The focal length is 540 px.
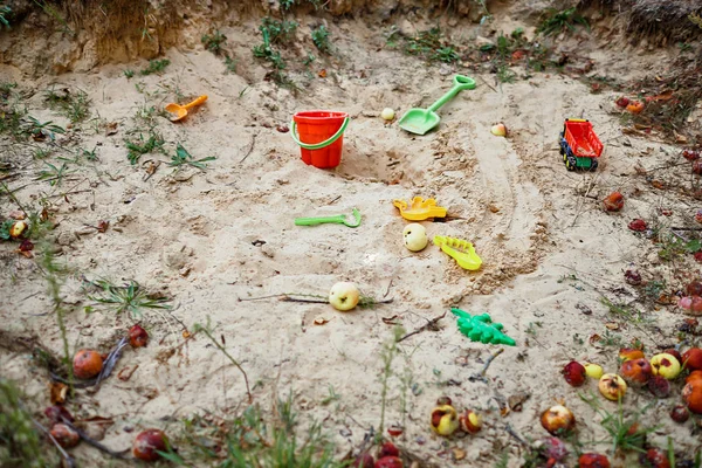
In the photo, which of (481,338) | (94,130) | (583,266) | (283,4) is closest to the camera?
(481,338)

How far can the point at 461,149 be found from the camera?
3.91 m

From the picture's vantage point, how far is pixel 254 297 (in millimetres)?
2637

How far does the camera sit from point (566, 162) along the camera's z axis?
12.4 ft

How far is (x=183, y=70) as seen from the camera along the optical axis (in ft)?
14.4

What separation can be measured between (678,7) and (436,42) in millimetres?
2062

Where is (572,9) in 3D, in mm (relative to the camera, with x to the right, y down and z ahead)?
(2133, -2156, 5188)

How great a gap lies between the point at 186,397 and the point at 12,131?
2640mm

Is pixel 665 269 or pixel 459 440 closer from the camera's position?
pixel 459 440

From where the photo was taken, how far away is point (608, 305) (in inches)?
107

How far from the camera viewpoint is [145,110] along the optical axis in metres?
3.98

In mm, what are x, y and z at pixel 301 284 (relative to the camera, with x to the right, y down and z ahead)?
(-254, 260, 2750)

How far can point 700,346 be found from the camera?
249 centimetres

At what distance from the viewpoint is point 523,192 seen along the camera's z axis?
353 centimetres

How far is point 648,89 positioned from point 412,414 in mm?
3866

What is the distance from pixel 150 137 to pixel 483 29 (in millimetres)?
3488

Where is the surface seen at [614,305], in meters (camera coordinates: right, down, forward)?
(1.34, 0.36, 2.73)

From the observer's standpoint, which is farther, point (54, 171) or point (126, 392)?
point (54, 171)

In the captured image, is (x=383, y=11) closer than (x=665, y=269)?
No

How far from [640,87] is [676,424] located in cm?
340

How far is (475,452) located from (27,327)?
1919mm

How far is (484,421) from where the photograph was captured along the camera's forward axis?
6.98ft

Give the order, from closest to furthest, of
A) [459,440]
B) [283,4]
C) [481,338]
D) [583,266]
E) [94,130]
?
1. [459,440]
2. [481,338]
3. [583,266]
4. [94,130]
5. [283,4]
